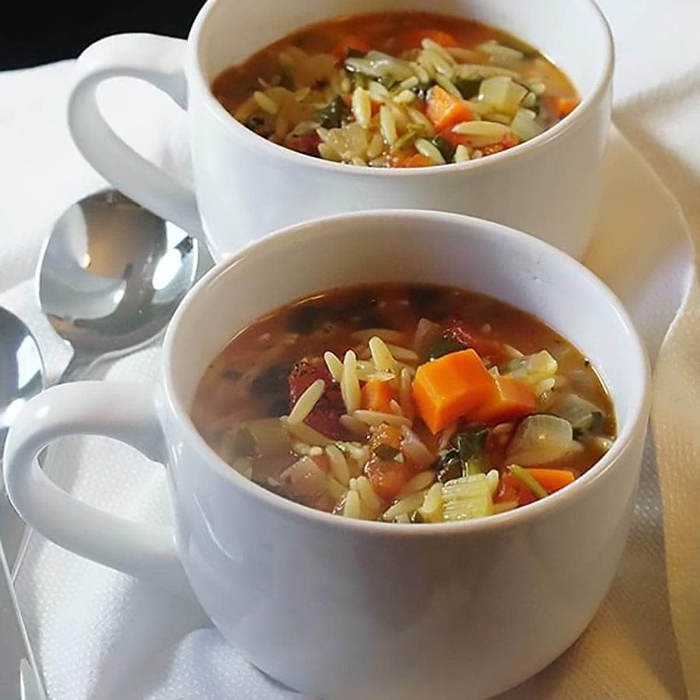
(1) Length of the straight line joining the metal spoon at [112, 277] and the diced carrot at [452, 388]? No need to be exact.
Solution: 7in.
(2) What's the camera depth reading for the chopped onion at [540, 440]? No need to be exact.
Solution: 18in.
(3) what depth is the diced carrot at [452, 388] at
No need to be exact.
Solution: 18in.
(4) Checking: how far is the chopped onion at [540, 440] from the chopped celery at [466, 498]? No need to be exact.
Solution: 1in.
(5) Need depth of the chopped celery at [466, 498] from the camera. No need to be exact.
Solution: 17in.
